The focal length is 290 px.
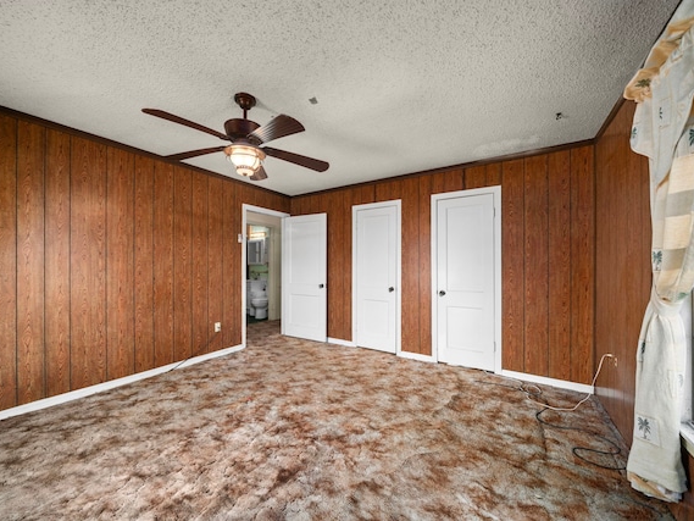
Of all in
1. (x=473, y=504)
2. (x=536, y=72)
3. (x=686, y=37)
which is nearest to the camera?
(x=686, y=37)

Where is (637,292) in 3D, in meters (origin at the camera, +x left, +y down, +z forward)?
(-1.79, 0.20, 1.83)

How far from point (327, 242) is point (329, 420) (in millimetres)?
2879

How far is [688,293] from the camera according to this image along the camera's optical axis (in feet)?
4.13

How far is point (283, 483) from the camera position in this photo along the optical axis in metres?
1.65

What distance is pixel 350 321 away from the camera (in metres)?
4.50

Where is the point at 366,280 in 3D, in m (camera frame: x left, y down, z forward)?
(-0.28, 0.29, 4.34)

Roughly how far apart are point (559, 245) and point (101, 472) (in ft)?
13.5

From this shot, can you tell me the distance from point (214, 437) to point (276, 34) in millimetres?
2585

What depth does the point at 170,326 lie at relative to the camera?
136 inches

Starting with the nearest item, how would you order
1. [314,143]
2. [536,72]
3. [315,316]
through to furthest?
[536,72] < [314,143] < [315,316]

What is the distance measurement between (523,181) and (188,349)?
4.39 m

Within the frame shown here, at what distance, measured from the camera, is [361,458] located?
1875mm

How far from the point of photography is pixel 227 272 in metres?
4.13

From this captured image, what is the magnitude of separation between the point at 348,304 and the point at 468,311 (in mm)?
1747

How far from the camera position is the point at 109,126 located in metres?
2.63

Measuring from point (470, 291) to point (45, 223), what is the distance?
4.27 metres

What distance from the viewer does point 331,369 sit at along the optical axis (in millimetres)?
3469

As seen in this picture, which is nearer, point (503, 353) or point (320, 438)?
point (320, 438)

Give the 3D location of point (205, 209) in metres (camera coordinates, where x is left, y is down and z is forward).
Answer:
(1.86, -0.67, 3.84)

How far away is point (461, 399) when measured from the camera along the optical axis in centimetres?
271

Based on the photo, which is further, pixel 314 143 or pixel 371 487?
pixel 314 143

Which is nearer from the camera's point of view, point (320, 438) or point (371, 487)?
point (371, 487)
